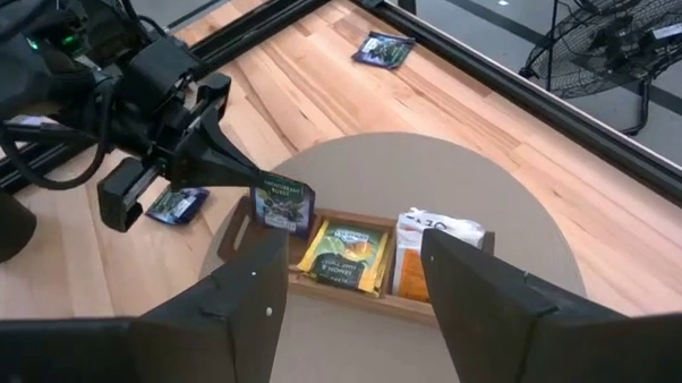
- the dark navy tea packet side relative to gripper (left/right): left
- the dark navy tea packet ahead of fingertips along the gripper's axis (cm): 22.1
